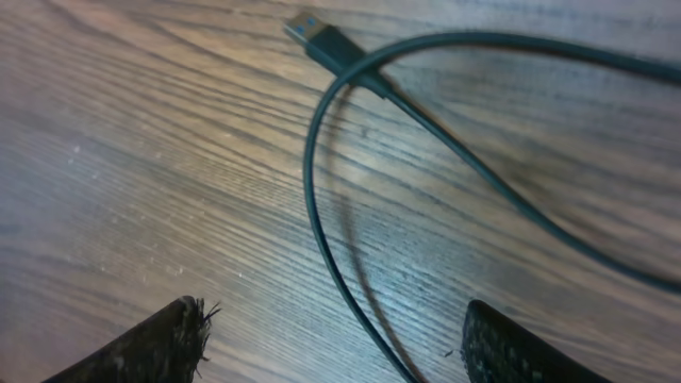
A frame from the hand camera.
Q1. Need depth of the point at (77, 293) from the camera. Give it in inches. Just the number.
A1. 9.7

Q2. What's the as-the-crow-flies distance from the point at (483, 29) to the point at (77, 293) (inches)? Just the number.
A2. 11.9

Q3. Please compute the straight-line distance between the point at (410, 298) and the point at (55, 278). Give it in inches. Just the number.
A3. 10.2

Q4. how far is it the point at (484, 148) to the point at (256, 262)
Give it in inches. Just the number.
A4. 4.9

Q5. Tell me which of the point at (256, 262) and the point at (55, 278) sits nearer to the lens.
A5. point at (256, 262)

